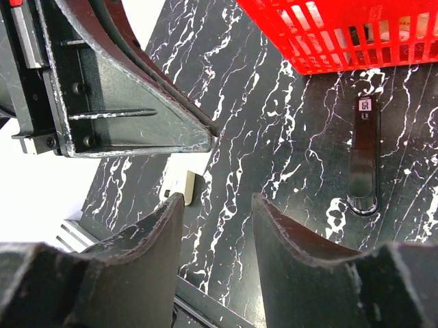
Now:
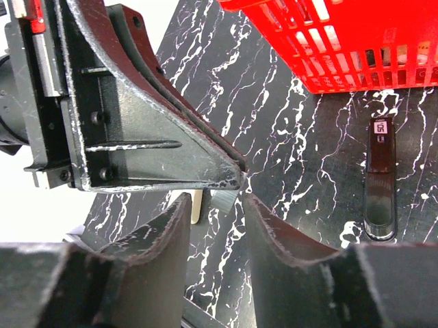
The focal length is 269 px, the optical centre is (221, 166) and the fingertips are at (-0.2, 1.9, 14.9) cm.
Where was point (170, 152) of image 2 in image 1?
[148, 120]
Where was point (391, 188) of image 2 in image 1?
[373, 163]
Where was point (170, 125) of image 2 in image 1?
[146, 94]
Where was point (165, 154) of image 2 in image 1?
[143, 122]
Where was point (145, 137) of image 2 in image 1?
[124, 106]
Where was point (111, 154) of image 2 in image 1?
[93, 122]
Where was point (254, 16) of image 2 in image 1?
out of view
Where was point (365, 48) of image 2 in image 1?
[348, 25]
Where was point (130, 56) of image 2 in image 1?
[106, 29]
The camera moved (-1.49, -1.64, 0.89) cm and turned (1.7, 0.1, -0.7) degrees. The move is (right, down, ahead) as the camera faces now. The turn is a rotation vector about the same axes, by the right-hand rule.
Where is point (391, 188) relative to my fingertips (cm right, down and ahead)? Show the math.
Same point in image 1: (373, 163)
Lens distortion: small
Corrected for the turn = (373, 163) rotated by (-1.7, -0.1, 0.7) degrees = (372, 173)
Disparity in x = 372 - 391 = -19 px
Pixels from centre = 372 - 221 = 151 px
Depth = (focal length * move right - pixels from centre * move ahead) / disparity = (269 * (-1.49) - 151 * 0.89) / (-19) = (-400.81 - 134.39) / (-19) = -535.2 / (-19) = 28.2 cm
Right of the camera ≈ 18.1 cm
Down from the camera ≈ 2.3 cm
Offset = (right, down, depth) - fingertips = (18.1, 2.3, 28.2) - (-0.2, 1.9, 14.9) = (18.3, 0.4, 13.3) cm
Between the fingers? no
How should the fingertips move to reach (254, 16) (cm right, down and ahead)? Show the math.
Same point in image 1: out of view, so can't triangulate
Estimated depth ≈ 25.3 cm
Right of the camera ≈ 3.1 cm
Down from the camera ≈ -14.4 cm
Offset = (right, down, depth) - fingertips = (3.1, -14.4, 25.3) - (-0.2, 1.9, 14.9) = (3.3, -16.3, 10.4) cm
Between the fingers? no
